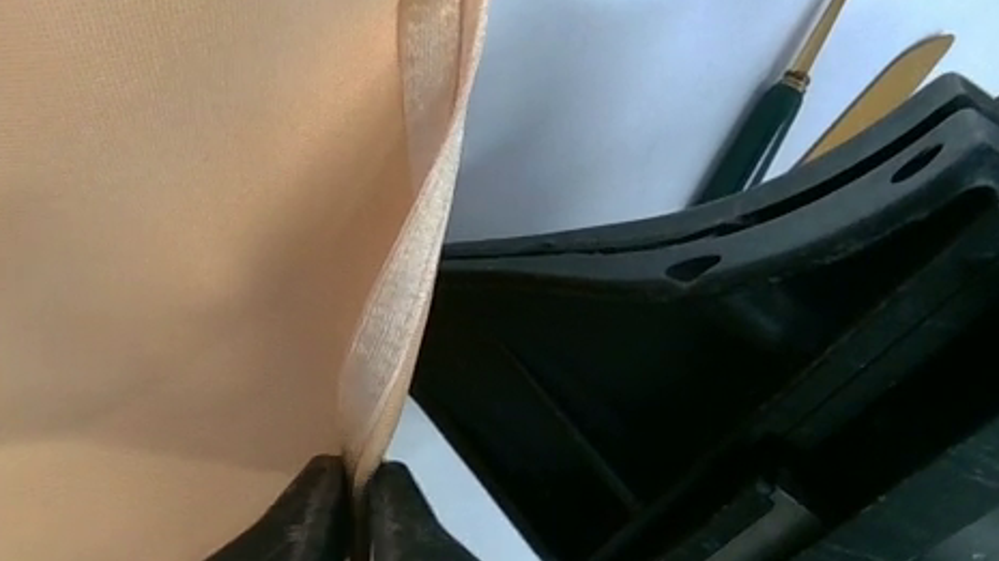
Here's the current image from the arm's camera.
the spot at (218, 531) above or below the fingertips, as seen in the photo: below
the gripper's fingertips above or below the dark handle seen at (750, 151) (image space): below
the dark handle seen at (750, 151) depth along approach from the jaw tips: 11.9 centimetres
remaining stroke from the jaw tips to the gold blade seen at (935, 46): 17.8 centimetres
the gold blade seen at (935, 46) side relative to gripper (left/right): right
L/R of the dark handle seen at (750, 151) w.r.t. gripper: right
